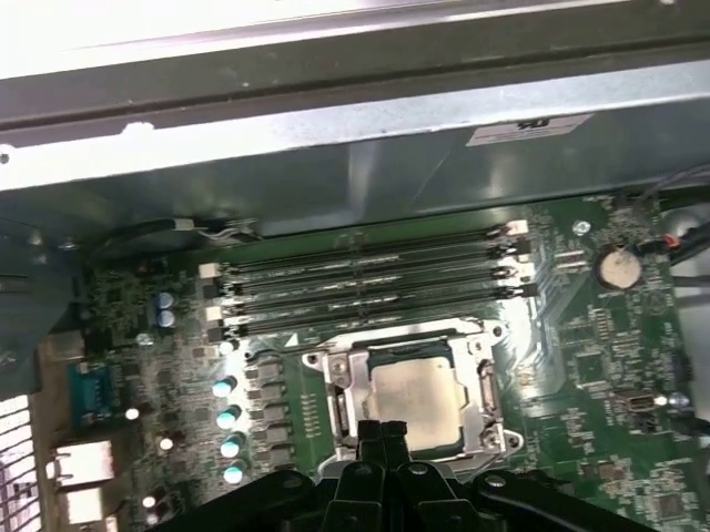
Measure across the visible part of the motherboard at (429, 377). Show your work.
Real size ~ 30.3 cm
Opposite edges: (72, 403), (685, 359)
Size in the image = sqrt((685 - 72)**2 + (403 - 359)**2) = 615 px
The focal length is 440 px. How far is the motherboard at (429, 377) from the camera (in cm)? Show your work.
Distance from the camera = focal length * real size / size in the image = 440 * 30.3 / 615 = 21.7 cm
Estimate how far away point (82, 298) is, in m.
0.212
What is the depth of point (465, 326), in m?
0.220
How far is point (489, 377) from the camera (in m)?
0.216
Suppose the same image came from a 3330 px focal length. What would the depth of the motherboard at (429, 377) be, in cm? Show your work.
Distance from the camera = focal length * real size / size in the image = 3330 * 30.3 / 615 = 164.1 cm
